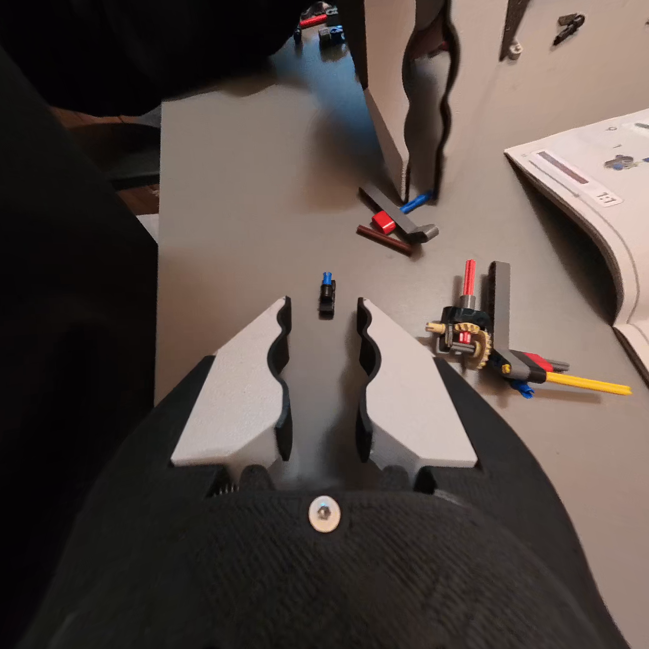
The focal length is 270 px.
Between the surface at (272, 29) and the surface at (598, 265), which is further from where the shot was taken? The surface at (272, 29).
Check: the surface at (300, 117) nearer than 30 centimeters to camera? Yes.
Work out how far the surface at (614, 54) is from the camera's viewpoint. 19 centimeters.
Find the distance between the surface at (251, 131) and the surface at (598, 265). 26 centimeters.
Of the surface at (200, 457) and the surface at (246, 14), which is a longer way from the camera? The surface at (246, 14).
